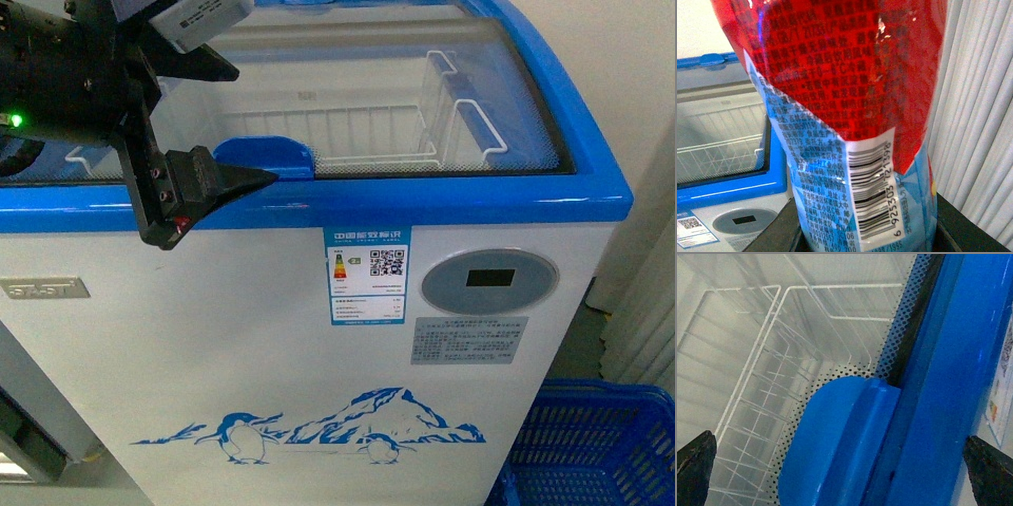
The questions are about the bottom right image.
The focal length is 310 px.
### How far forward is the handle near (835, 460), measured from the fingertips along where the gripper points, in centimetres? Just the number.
1.8

